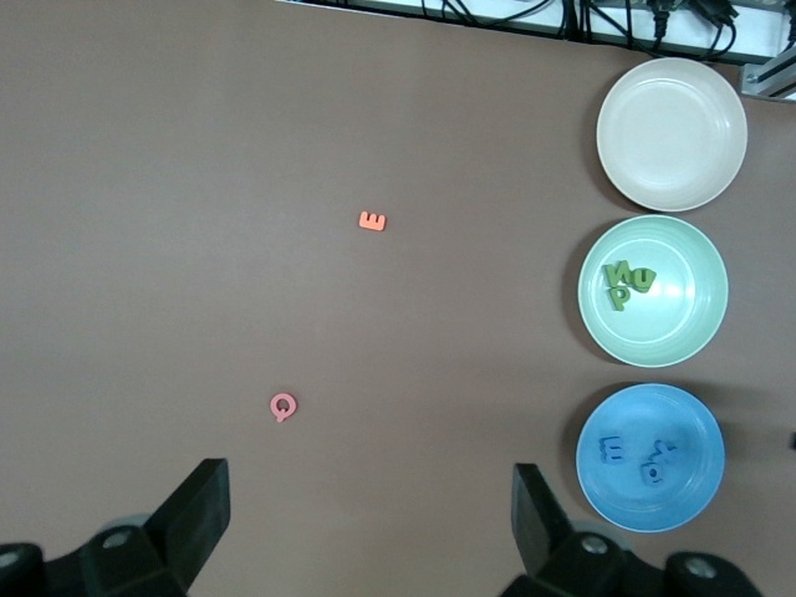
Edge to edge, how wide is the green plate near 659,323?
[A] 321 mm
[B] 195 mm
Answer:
[B] 195 mm
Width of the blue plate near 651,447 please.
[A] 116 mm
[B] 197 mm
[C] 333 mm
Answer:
[B] 197 mm
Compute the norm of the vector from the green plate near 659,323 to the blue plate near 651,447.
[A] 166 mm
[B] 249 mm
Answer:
[A] 166 mm
